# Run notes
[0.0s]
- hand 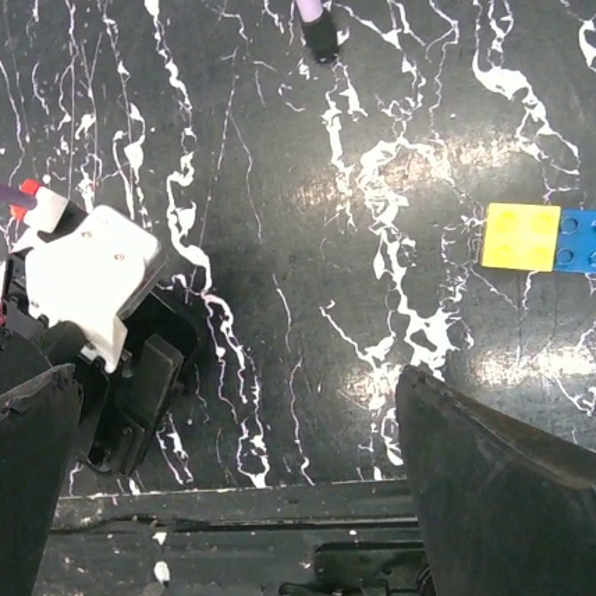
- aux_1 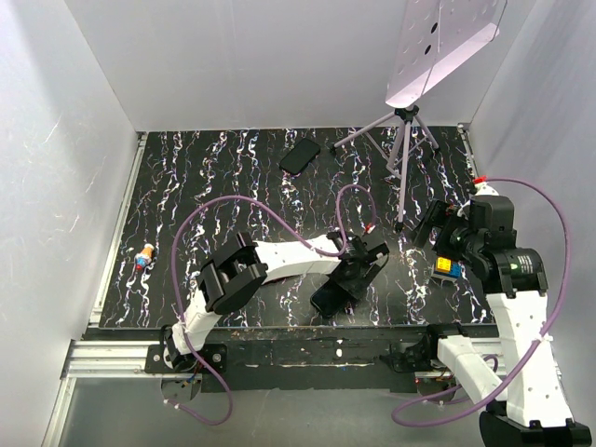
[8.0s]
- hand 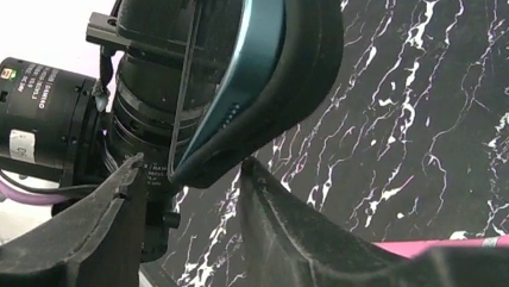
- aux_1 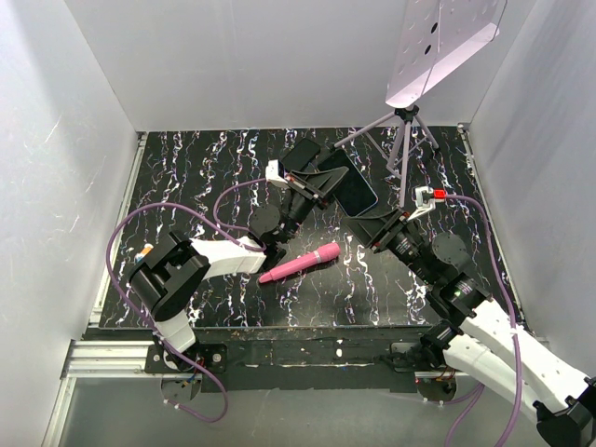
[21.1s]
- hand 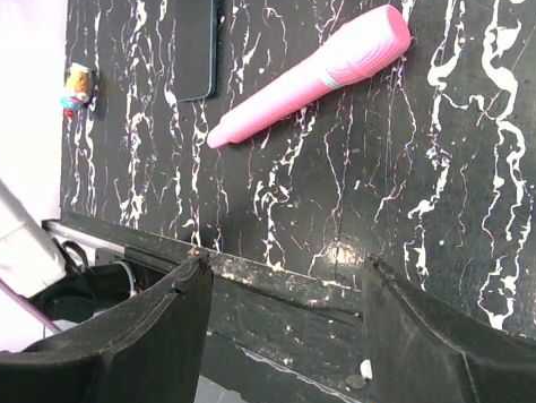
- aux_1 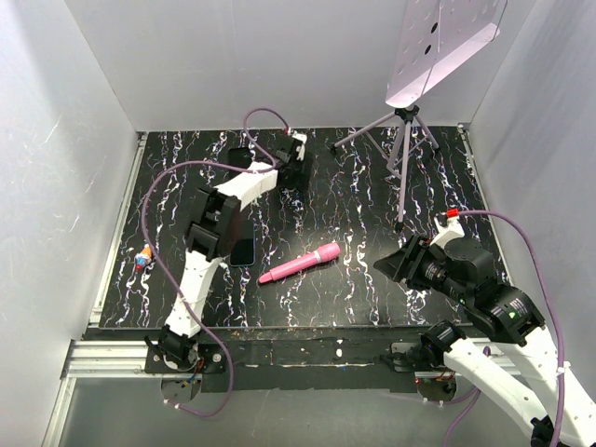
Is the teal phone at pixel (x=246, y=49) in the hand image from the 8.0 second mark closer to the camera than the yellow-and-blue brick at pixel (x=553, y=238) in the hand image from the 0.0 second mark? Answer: yep
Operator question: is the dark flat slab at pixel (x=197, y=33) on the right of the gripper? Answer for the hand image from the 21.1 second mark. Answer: nope
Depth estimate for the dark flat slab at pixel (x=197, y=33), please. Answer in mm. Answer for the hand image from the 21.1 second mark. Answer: 511 millimetres
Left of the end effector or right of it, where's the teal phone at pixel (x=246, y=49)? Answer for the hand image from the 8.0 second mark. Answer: right
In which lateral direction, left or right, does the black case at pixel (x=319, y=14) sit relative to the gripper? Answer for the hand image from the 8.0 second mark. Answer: right
